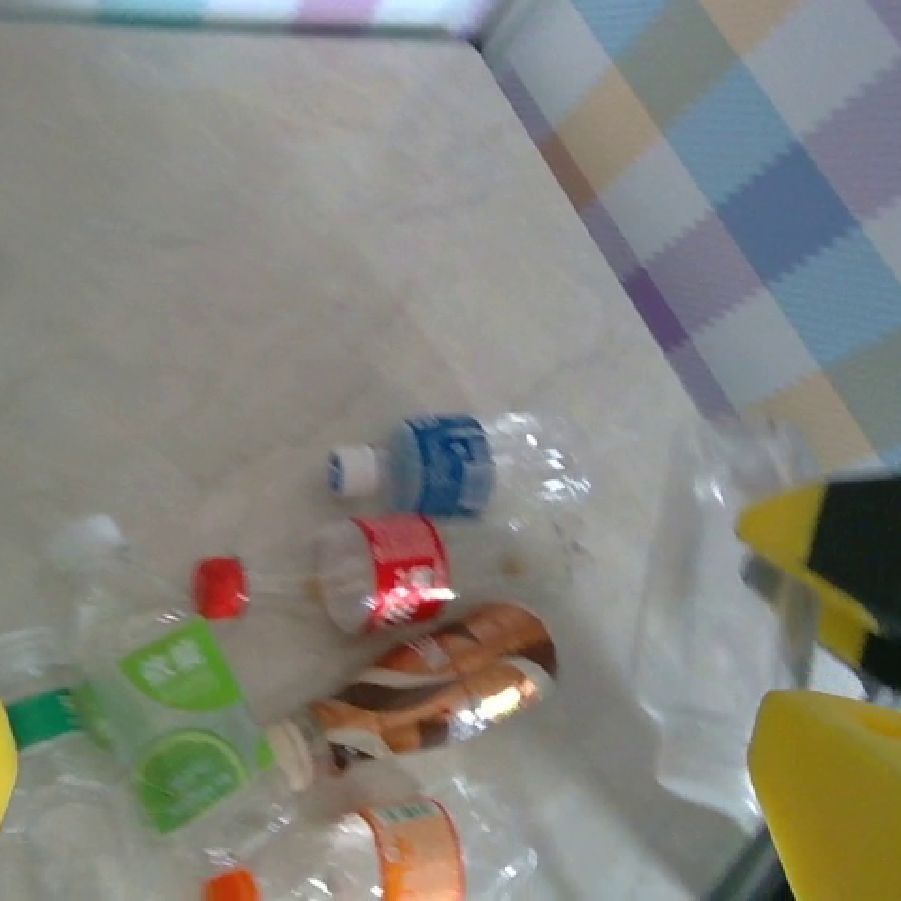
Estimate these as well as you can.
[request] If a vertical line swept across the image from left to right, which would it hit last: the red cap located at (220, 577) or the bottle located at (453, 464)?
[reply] the bottle
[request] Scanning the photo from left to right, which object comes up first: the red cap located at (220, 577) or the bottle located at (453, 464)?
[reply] the red cap
